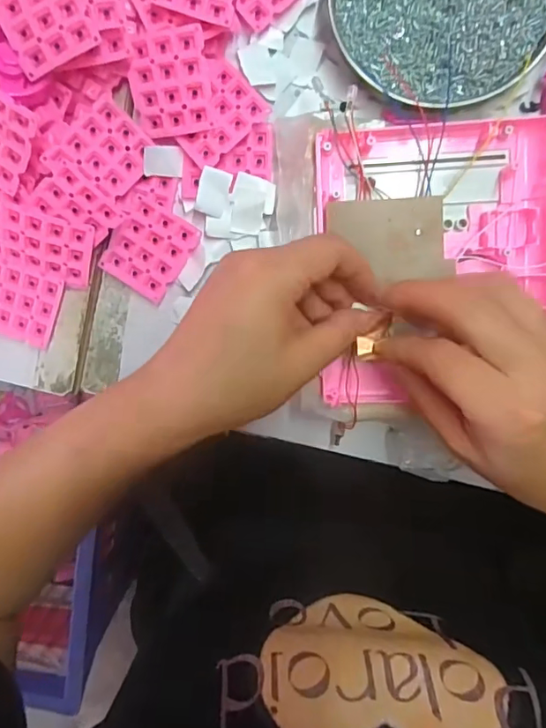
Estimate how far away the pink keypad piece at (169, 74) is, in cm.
31.5
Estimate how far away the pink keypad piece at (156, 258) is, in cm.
34.3
